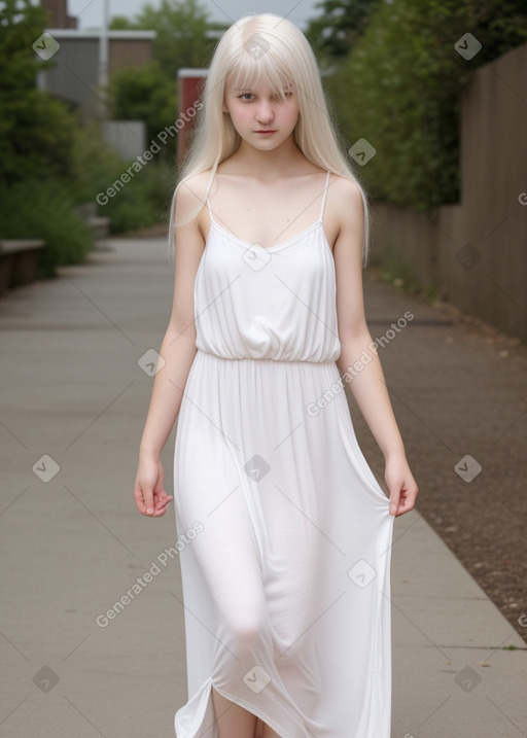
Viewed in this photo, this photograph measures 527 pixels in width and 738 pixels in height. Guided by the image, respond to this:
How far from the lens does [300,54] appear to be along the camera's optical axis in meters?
2.87

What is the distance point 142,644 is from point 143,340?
8.45 meters

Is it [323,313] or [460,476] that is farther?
[460,476]

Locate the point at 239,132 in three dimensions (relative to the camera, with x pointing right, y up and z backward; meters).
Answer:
(-0.05, 0.51, -2.97)

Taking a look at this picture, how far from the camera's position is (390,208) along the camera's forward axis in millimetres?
23797

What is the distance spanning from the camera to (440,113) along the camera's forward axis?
710 inches

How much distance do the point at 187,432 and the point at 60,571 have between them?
2467mm

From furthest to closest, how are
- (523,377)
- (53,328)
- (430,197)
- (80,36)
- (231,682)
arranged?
(80,36) → (430,197) → (53,328) → (523,377) → (231,682)

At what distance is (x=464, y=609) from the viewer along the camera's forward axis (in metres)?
4.83

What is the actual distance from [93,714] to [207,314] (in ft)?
4.71

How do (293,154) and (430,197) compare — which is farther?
(430,197)

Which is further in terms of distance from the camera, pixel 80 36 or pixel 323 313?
pixel 80 36

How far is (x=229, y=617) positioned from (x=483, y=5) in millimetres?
13454

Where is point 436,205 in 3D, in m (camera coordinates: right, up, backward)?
(2.36, 2.23, -18.83)

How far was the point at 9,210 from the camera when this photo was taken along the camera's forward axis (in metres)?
22.8

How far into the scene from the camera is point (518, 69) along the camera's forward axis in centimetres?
1356

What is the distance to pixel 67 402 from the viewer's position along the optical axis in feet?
30.2

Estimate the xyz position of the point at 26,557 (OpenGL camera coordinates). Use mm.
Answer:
(-934, -741, -5449)

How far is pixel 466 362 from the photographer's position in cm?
1181

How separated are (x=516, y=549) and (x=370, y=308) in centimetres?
1110

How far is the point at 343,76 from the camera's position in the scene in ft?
91.2

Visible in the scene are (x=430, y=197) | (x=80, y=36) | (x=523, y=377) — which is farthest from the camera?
(x=80, y=36)

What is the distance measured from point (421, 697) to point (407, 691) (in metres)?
0.06
